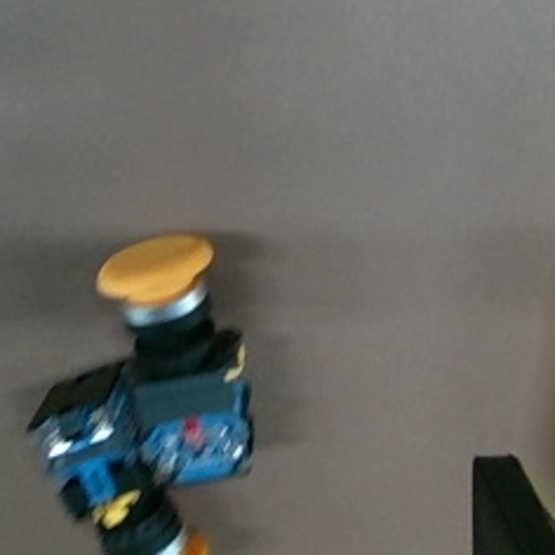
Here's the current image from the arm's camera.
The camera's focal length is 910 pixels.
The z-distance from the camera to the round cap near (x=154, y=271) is two hundred ninety millimetres.
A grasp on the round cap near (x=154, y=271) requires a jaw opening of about thirty-six millimetres.
